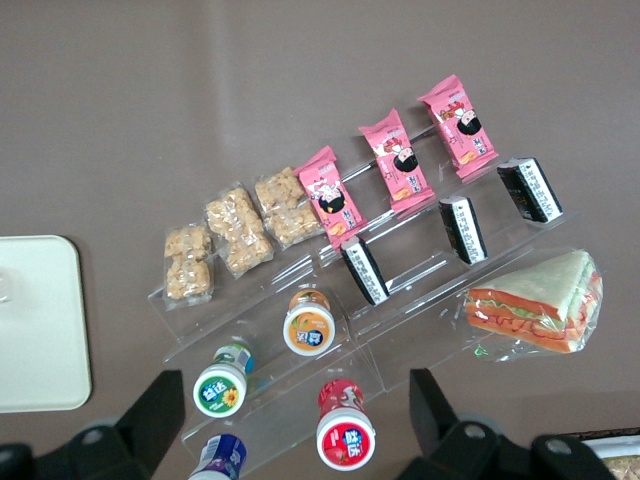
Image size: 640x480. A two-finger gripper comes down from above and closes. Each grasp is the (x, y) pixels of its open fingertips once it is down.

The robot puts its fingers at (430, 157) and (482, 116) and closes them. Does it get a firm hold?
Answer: Yes

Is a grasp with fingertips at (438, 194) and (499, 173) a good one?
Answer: No

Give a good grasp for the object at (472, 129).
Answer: [[425, 146], [486, 126]]

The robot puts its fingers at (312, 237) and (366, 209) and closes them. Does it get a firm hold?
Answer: No

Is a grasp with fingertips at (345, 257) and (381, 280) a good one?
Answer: No

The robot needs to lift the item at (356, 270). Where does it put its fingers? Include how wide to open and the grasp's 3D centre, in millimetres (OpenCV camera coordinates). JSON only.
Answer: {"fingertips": [[344, 278], [382, 259]], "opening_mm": 51, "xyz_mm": [46, 34, 460]}

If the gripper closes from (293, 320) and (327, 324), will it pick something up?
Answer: No

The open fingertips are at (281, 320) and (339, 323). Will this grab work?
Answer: Yes

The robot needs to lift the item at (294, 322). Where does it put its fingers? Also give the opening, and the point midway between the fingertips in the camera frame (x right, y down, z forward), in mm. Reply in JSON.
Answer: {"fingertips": [[277, 320], [343, 324]], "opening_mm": 75, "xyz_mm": [-16, 93, 439]}

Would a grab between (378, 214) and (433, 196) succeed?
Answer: No

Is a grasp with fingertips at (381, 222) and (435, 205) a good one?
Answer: No

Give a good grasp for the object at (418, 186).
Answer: [[366, 175], [421, 157]]

